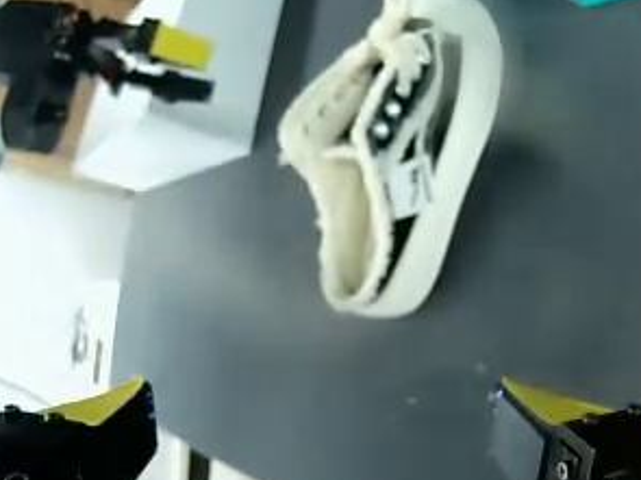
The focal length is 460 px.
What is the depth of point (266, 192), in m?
0.501
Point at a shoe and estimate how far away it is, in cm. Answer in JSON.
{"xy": [385, 135], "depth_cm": 26.7}
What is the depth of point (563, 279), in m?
0.249
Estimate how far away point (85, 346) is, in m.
1.328
